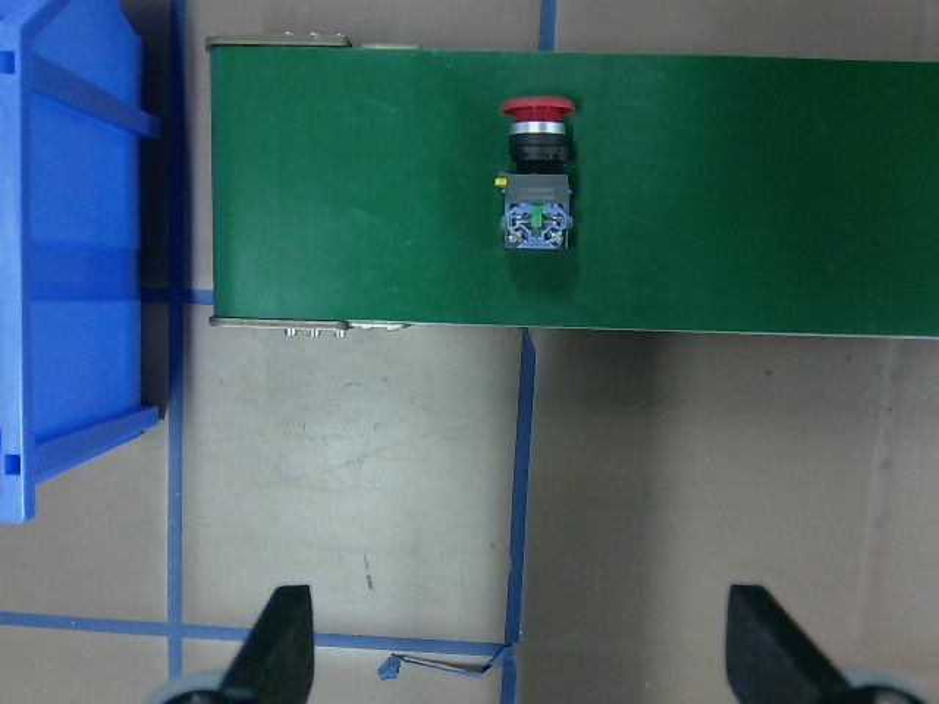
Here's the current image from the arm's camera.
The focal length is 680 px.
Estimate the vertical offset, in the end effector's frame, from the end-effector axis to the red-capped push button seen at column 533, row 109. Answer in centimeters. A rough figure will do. up by 17 centimetres
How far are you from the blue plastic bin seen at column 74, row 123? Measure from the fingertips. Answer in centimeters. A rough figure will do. 36 centimetres
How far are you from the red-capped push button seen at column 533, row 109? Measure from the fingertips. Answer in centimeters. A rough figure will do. 29 centimetres
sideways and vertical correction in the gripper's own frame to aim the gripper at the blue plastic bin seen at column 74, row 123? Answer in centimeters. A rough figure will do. left by 23 centimetres / up by 16 centimetres
